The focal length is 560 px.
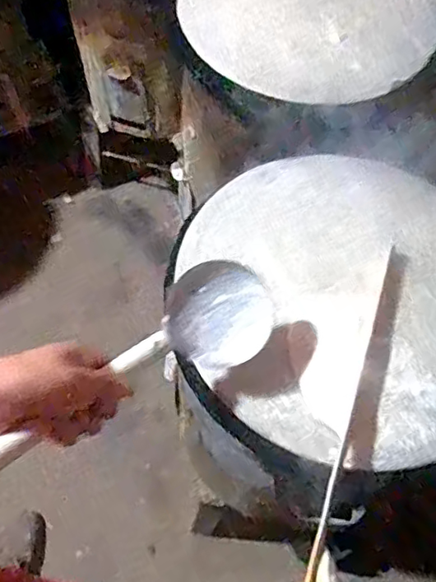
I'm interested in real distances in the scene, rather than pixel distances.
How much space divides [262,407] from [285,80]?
1.459 feet

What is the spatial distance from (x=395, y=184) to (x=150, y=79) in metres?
0.69

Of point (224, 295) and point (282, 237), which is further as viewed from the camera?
point (282, 237)

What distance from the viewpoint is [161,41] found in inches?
43.60

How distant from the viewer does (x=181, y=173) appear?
1063 millimetres

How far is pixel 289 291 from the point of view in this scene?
601mm

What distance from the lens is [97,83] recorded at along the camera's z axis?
1221 millimetres

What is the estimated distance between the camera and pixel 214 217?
0.65 m

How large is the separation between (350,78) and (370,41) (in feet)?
0.24

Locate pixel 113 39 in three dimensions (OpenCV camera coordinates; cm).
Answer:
(-20.9, -50.4, 111.6)

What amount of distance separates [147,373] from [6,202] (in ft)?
2.15

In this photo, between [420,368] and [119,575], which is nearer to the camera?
[420,368]

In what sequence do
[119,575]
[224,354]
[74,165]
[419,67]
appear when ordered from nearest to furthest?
[224,354]
[419,67]
[119,575]
[74,165]

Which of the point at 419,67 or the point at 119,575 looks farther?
the point at 119,575

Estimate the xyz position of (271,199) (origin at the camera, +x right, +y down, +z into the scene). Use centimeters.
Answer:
(6.2, -10.8, 66.7)

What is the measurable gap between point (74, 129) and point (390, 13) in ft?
2.90

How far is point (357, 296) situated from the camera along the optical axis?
1.968 ft

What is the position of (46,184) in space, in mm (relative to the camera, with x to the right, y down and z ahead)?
(-477, -295, 1544)

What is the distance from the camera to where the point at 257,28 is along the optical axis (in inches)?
30.61

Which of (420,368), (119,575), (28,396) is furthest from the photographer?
(119,575)

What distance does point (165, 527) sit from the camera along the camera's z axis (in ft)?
4.05

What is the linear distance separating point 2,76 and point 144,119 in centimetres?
32.7

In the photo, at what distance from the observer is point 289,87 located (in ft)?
2.47
